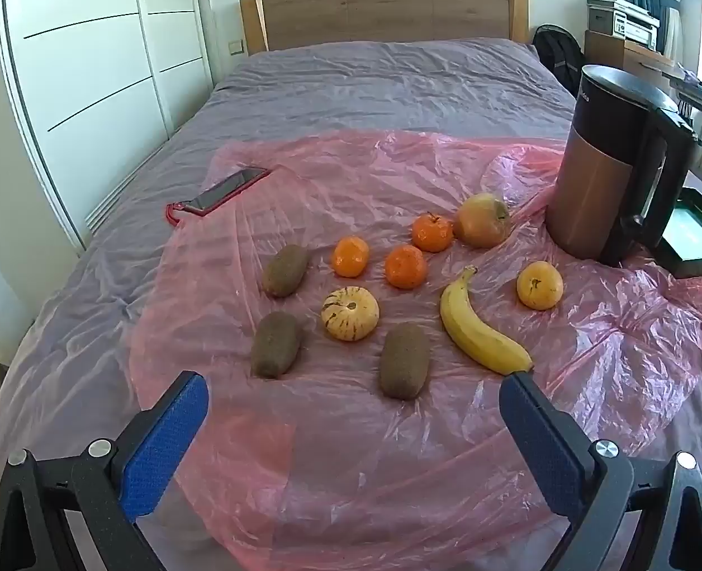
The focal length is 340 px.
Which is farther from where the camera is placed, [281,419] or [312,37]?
[312,37]

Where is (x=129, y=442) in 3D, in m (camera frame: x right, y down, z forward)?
(-0.055, 0.040, 0.066)

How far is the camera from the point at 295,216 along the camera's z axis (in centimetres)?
45.1

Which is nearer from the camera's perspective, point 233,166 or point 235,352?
point 235,352

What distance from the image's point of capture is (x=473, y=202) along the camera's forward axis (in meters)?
0.389

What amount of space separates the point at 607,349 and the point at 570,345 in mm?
44

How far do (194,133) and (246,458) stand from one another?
878 millimetres

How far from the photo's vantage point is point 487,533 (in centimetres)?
17.3

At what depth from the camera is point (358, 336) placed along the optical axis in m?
0.317

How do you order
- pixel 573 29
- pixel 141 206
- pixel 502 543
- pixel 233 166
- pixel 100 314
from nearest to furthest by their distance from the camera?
pixel 502 543, pixel 100 314, pixel 141 206, pixel 233 166, pixel 573 29

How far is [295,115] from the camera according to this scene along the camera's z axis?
80.7 cm

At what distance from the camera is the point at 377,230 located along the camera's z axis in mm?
420

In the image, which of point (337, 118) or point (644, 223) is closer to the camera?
point (644, 223)

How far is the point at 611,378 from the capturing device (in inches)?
9.41

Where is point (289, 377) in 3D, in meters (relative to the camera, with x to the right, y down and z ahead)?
(-0.054, 0.082, 0.296)

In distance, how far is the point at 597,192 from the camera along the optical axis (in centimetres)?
31.6

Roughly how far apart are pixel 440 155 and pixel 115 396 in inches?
22.63

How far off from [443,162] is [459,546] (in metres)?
0.520

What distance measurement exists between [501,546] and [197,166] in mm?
771

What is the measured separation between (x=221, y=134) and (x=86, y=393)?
27.75 inches

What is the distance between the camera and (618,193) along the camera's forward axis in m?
0.297

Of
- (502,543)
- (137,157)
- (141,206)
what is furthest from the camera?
(137,157)

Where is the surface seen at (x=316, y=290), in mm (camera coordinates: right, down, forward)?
(-38, 6, 377)
